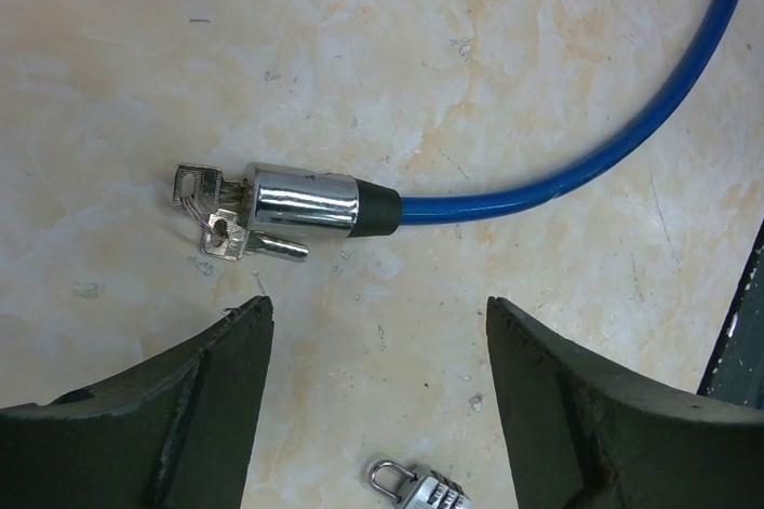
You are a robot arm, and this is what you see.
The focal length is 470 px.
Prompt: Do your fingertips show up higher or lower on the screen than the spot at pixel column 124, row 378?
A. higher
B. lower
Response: A.

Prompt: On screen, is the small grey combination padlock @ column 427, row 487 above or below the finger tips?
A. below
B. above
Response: A.

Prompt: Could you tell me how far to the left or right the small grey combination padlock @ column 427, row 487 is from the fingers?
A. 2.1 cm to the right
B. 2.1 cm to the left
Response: A.

